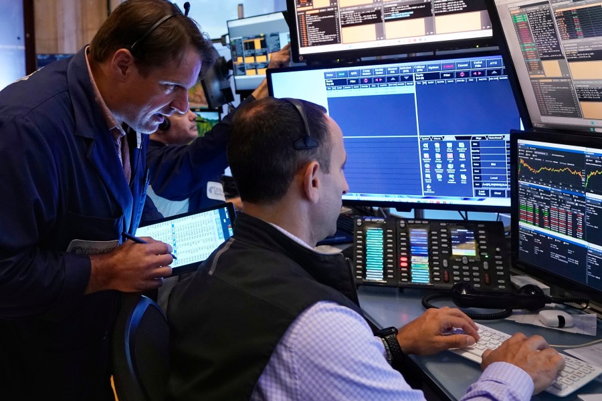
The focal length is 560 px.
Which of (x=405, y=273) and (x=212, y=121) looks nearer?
(x=405, y=273)

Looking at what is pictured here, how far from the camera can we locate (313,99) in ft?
6.32

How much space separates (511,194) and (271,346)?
3.09 feet

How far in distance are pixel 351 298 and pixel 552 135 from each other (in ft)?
2.19

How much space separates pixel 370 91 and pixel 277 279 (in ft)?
3.40

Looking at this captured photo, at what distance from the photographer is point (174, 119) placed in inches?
110

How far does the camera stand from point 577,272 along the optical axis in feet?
4.47

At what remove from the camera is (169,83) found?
4.76 feet

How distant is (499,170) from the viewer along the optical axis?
1648mm

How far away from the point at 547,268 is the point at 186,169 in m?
1.39

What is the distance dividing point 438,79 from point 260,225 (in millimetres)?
901

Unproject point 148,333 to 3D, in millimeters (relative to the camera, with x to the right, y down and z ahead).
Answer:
(-279, 245, 1026)

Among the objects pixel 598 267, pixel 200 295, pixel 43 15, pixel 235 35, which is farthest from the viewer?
pixel 43 15

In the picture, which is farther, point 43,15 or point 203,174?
point 43,15

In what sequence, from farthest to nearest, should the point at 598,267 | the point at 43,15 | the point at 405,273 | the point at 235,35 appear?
the point at 43,15 → the point at 235,35 → the point at 405,273 → the point at 598,267

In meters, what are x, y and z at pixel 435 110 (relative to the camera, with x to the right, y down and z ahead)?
(0.41, -0.27, 1.71)

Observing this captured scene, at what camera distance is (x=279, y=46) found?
312 centimetres

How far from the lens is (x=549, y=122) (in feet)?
4.85

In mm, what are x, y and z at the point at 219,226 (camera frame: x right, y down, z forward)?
(-266, 86, 1831)

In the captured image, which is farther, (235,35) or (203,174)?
(235,35)

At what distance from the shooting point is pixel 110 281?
4.53 ft

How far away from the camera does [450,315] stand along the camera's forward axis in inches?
51.0

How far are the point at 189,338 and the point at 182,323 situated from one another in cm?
4
